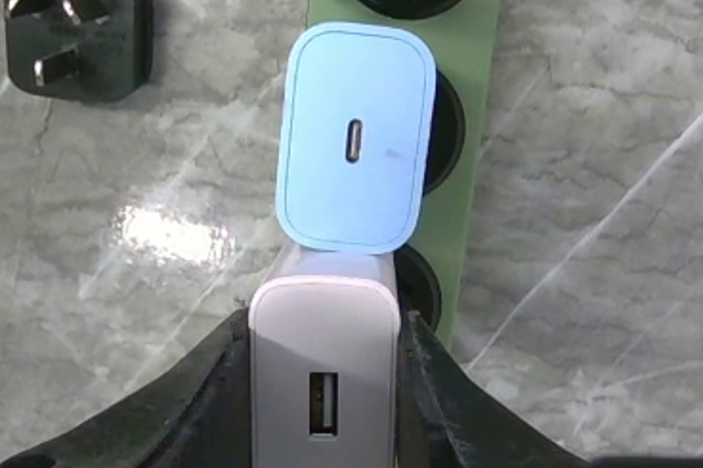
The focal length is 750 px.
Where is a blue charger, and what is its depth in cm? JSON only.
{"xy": [362, 81], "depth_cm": 13.8}
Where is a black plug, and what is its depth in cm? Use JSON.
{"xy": [81, 14], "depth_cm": 17.7}
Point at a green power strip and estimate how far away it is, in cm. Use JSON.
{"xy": [459, 37], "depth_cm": 17.9}
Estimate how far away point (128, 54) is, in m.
0.193
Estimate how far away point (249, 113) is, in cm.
21.3
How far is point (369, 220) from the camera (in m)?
0.144
